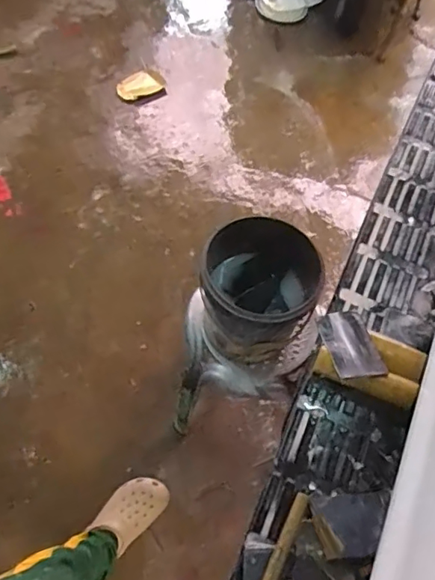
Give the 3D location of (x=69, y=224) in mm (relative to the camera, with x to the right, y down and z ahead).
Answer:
(-511, -226, 1835)

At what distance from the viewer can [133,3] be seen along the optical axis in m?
2.47

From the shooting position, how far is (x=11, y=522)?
1.38 metres

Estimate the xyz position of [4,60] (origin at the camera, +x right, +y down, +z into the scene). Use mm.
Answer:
(-929, -1005, 2347)

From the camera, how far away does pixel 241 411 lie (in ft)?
4.96

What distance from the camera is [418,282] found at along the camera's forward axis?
2.632ft

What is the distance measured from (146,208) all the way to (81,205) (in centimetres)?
22.6

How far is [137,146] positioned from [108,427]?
3.720 feet

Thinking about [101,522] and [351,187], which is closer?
[101,522]

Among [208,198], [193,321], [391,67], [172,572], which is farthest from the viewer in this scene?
[391,67]

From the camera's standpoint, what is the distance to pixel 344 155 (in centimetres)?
233.7

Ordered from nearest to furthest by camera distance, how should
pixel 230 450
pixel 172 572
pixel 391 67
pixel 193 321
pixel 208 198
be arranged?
pixel 193 321
pixel 172 572
pixel 230 450
pixel 208 198
pixel 391 67

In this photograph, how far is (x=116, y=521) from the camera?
1.24 m

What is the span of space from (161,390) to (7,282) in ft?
2.20

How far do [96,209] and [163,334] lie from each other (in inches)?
20.53

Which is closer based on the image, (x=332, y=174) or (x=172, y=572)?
(x=172, y=572)

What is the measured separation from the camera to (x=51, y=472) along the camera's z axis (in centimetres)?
144.1

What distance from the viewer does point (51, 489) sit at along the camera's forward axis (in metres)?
1.42

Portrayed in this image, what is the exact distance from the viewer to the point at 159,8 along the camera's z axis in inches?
97.97

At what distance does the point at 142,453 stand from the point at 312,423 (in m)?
0.89

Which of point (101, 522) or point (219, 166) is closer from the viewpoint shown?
point (101, 522)

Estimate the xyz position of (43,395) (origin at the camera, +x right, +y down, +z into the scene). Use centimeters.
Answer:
(-50.7, 30.9, 155.6)

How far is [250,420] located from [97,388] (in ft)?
1.52
